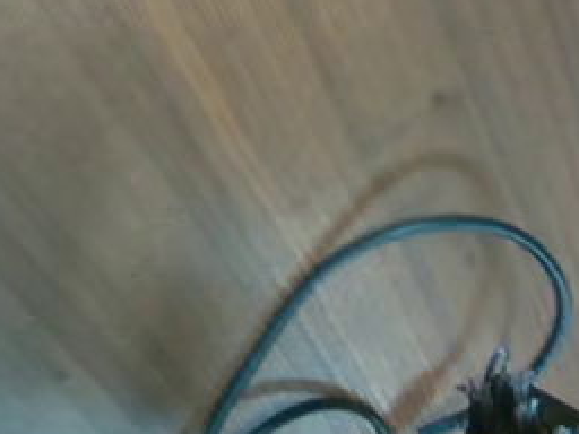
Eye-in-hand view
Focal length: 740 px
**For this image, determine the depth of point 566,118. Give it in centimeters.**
34.8 centimeters

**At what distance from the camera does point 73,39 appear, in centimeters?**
21.7 centimeters

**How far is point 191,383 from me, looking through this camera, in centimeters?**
29.8 centimeters

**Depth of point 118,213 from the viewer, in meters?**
0.250 meters

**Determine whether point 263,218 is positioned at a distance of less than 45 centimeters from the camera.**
Yep

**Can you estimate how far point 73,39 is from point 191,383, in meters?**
0.148 meters

